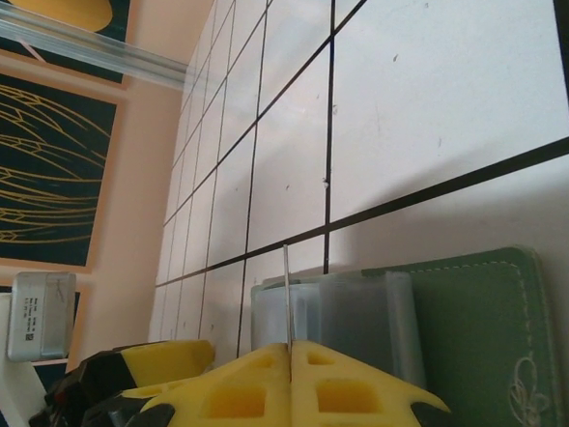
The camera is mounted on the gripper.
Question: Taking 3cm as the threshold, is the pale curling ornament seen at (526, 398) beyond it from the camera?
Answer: yep

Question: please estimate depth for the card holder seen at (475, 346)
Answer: around 9.2cm

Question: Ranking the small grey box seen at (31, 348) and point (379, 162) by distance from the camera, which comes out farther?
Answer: the small grey box seen at (31, 348)

